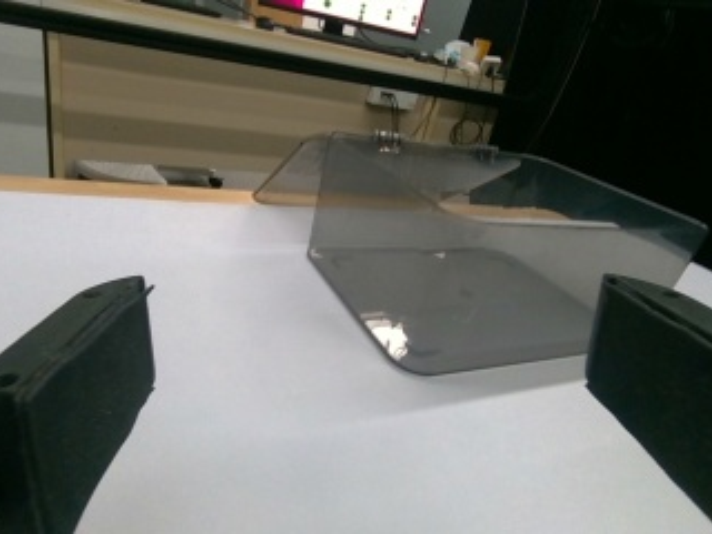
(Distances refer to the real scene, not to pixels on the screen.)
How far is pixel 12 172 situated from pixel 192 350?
1.282 metres

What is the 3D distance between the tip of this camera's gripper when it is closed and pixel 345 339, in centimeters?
18.5

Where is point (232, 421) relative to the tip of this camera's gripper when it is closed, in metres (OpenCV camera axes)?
(-0.057, 0.063, 0.100)

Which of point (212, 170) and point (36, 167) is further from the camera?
point (212, 170)

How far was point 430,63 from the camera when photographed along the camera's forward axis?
5.561 feet

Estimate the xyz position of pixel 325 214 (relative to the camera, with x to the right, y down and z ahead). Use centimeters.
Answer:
(-2.3, -3.8, 35.3)

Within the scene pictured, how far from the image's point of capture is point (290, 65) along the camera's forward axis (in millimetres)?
1111

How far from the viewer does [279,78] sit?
1414 mm

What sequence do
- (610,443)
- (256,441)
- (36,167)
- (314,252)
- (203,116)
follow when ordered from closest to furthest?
(256,441) → (610,443) → (314,252) → (36,167) → (203,116)

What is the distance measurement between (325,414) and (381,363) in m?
0.059

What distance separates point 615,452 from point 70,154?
1421 millimetres

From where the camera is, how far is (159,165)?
1391 millimetres

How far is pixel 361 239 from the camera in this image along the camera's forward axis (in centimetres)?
30.8

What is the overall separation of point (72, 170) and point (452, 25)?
1.859 meters

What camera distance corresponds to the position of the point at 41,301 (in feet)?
0.826

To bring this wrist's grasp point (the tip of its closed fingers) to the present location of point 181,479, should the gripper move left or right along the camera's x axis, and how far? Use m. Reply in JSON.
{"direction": "left", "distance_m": 0.068}

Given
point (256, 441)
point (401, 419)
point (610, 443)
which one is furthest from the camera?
point (610, 443)

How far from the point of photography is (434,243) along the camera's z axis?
0.246m

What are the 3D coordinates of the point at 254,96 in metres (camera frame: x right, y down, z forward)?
(-0.302, -0.507, 1.410)

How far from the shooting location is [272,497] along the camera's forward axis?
0.185 meters

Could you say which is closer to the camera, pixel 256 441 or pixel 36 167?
pixel 256 441

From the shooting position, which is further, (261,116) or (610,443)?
(261,116)

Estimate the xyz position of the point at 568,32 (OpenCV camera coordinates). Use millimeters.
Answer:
(603, -672, 1423)

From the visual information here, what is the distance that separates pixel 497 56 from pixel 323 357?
6.476 ft

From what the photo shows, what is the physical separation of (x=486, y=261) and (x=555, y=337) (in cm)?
10.3

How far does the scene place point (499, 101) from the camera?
1.519 m

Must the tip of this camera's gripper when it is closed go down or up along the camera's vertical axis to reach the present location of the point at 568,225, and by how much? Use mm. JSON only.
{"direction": "up", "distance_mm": 29}
